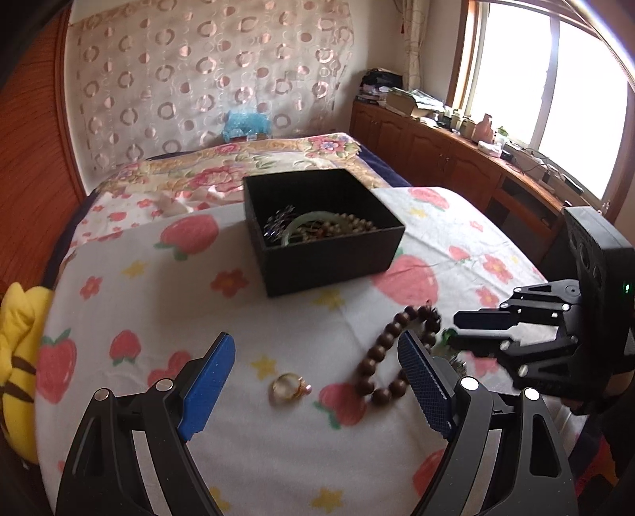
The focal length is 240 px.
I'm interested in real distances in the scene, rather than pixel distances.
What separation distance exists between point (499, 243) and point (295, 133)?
1.995m

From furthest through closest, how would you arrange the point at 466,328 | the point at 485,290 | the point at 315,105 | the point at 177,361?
the point at 315,105 → the point at 485,290 → the point at 466,328 → the point at 177,361

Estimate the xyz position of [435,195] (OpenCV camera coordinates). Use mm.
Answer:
(216, -135, 395)

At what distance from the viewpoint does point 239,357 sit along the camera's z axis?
0.168 m

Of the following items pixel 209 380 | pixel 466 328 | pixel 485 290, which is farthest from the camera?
pixel 485 290

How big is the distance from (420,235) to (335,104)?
2.079m

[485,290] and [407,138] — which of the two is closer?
[485,290]

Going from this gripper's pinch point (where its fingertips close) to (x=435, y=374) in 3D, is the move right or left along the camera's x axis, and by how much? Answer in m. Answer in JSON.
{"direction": "right", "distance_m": 0.044}

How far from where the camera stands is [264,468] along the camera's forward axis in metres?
0.113

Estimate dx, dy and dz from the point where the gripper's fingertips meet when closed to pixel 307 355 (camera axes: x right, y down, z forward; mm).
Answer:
(-7, 29, 45)

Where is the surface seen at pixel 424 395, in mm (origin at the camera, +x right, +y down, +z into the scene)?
(41, 48, 79)

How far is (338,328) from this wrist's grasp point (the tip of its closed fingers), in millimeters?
68

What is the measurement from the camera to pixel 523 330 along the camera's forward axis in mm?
202

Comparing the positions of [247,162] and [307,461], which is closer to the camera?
[307,461]

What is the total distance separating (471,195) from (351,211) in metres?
1.289

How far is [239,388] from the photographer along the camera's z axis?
0.494ft

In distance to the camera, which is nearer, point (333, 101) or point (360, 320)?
point (360, 320)

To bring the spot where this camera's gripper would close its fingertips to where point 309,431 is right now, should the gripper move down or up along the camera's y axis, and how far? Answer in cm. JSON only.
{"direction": "down", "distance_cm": 7.1}

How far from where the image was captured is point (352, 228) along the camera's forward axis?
250mm

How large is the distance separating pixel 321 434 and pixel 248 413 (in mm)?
51

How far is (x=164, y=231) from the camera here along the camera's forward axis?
25.8 cm

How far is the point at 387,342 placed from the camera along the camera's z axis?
0.177m

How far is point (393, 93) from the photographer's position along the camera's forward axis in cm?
142.7

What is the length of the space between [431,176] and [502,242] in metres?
1.309

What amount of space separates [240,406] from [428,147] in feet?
5.565

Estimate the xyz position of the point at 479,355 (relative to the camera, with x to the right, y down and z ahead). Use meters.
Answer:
(0.121, 0.064, 0.145)

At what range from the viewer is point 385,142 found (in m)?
1.706
